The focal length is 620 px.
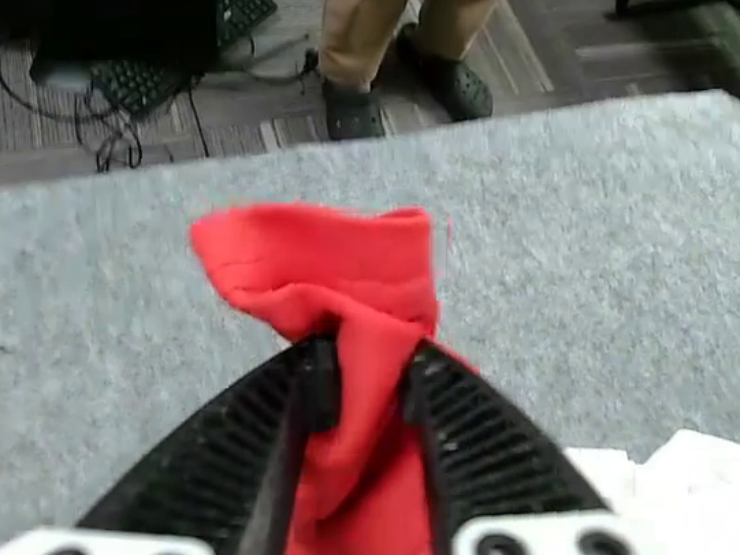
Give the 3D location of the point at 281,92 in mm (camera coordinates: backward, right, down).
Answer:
(-1199, -173, -362)

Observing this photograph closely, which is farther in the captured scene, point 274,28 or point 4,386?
point 274,28

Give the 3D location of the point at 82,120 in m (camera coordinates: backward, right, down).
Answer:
(-1.080, -0.503, -0.274)

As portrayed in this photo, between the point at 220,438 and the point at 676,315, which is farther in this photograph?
the point at 676,315

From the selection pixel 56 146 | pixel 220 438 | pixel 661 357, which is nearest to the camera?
pixel 220 438

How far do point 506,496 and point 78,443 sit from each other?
11.34 inches

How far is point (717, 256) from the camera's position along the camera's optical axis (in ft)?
1.40

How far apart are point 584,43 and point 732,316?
1.19 meters

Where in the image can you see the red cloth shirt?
(320, 264)

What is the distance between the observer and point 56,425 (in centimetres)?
31.8

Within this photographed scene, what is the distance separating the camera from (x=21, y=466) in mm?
307

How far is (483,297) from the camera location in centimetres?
39.1

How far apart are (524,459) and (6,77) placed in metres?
1.27

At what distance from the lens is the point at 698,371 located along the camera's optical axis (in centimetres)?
39.1

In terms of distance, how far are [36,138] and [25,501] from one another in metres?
0.93

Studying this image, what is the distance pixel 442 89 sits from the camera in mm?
1246

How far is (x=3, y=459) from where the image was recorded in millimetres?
307

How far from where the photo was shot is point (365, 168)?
1.360ft
